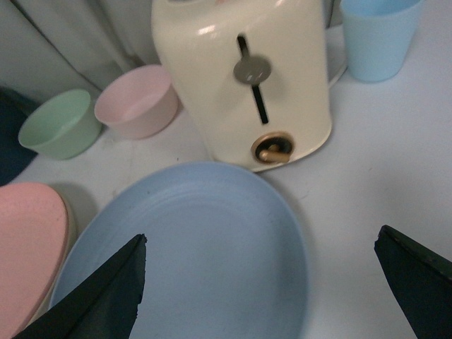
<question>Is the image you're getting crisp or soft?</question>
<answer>Soft and slightly blurry</answer>
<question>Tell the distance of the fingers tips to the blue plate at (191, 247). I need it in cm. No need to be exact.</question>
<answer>17 centimetres.</answer>
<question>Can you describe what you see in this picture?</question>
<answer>A blue plate lies on a white surface in front of a cream-colored appliance with a lever, with a pink plate, small green and pink bowls and a light blue cup around it, and dark gripper fingers at the edges.</answer>
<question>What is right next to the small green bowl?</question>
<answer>A small pink bowl is right next to it.</answer>
